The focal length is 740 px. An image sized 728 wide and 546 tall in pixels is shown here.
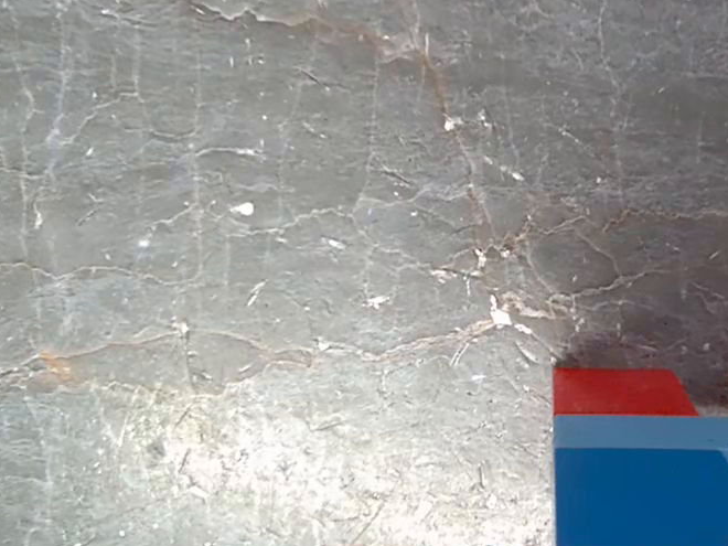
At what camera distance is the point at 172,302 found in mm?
216

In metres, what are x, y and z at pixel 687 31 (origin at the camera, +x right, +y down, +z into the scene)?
(0.082, -0.057, 0.175)

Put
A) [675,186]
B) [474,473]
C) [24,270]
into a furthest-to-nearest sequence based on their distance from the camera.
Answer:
[24,270] → [474,473] → [675,186]

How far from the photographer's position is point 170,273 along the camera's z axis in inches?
8.48

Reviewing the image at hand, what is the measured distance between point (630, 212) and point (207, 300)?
0.115 meters

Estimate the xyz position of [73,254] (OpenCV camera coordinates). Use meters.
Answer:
(-0.073, -0.004, 0.221)

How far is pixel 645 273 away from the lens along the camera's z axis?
0.183 meters

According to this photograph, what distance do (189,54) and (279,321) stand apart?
0.068 m

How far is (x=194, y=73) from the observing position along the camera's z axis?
8.18 inches

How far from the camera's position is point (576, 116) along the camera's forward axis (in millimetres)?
184

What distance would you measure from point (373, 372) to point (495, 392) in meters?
0.033

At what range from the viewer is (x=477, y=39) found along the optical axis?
18.9 centimetres

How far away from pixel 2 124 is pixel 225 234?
0.207ft

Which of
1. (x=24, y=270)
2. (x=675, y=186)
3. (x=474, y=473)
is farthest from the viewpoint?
(x=24, y=270)

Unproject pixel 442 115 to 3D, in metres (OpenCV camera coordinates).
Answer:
(0.022, -0.038, 0.193)

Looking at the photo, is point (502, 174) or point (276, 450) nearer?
point (502, 174)

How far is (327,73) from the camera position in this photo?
0.199 meters

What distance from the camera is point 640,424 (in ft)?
0.484

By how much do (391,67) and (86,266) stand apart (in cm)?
9.5

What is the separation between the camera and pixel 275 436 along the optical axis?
21.3 cm

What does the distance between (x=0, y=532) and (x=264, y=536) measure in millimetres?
74

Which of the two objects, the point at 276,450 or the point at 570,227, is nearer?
the point at 570,227

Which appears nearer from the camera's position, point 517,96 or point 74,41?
point 517,96
